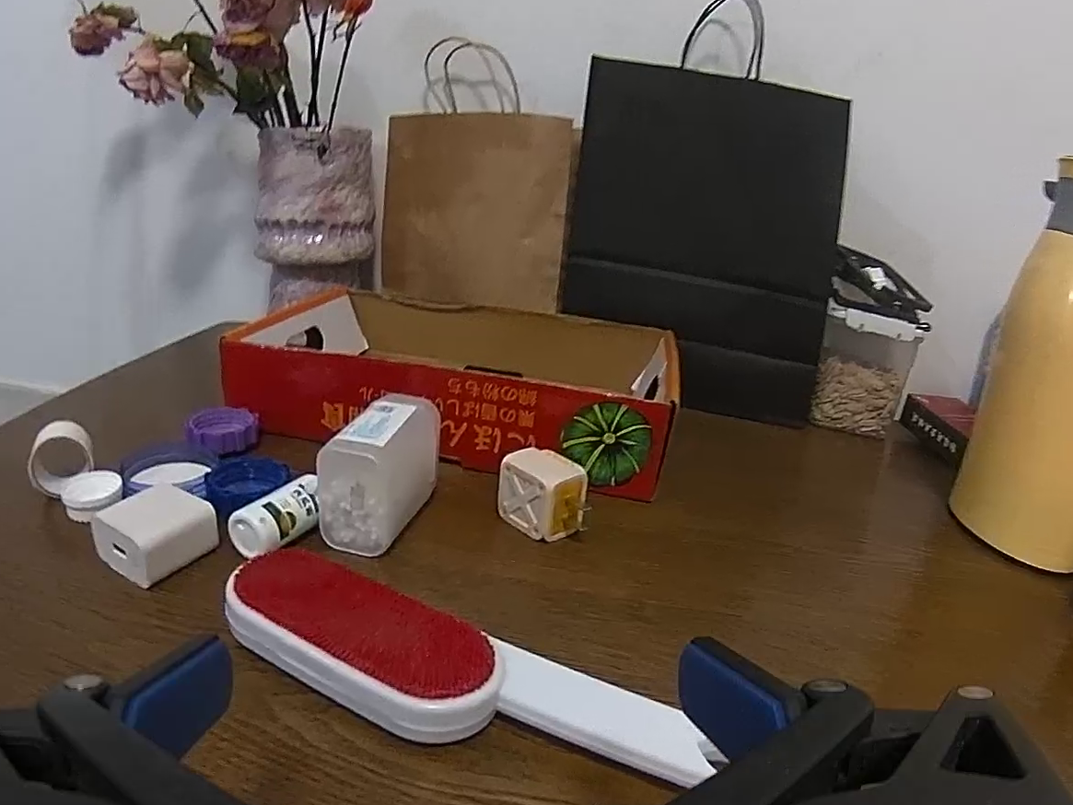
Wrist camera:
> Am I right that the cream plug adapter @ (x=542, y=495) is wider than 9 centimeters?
no
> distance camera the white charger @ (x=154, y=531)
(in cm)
Roughly 31.5 centimeters from the viewpoint.
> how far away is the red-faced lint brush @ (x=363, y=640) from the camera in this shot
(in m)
Close to 0.258 meters.
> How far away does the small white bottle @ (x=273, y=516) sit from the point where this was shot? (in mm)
Close to 346 millimeters.
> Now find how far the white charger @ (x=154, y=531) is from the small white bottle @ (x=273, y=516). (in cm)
My estimate is 6.3 centimeters.
